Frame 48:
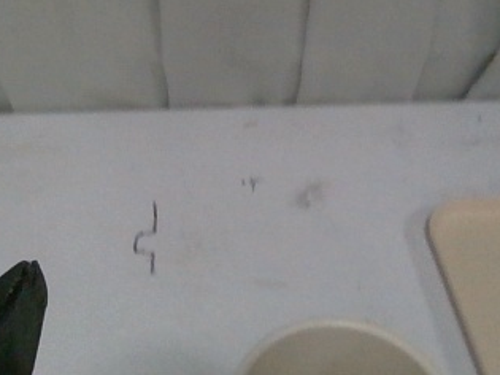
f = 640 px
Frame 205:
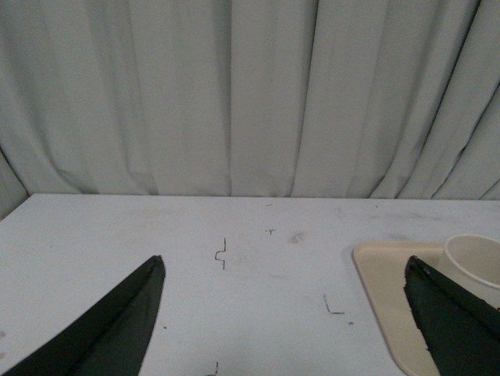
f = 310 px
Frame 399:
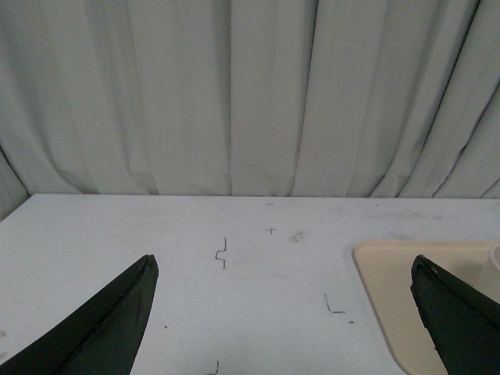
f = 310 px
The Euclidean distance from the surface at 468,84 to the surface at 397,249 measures 28 centimeters.
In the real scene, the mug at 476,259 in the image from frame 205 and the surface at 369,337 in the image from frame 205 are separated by 19 centimeters, point to point.
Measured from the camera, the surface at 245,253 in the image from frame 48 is 46 centimeters away.
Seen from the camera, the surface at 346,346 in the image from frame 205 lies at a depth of 35 centimeters.
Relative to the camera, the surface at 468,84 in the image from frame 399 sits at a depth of 49 centimeters.
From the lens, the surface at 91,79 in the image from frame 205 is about 47 centimeters away.
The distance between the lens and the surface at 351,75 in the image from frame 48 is 57 centimeters.
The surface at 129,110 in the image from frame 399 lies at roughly 52 centimeters from the camera.
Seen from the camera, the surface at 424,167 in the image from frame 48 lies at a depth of 53 centimeters.
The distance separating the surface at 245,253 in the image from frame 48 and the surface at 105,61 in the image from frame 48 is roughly 22 centimeters.
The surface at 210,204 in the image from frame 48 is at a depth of 50 centimeters.
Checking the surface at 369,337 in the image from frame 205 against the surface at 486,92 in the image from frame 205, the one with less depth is the surface at 369,337 in the image from frame 205.
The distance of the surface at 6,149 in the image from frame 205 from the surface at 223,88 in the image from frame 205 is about 42 centimeters.
